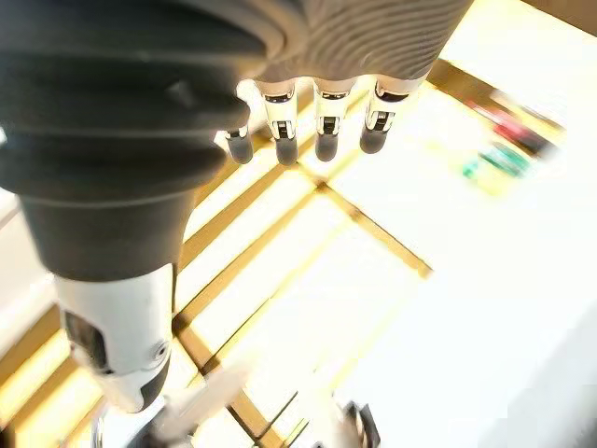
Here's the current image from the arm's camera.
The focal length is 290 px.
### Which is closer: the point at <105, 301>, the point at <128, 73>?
The point at <128, 73>.

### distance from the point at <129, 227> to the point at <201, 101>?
3.2 cm.

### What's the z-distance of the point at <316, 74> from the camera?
8.4 cm.

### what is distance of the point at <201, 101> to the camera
5.8 cm.

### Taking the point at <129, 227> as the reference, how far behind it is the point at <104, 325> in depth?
2.5 cm.

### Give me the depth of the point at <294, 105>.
14.7 cm.

